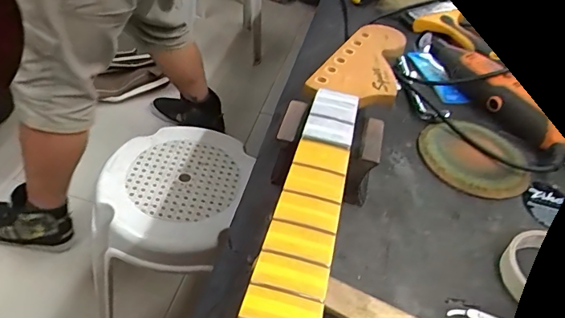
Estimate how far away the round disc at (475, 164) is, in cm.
49.3
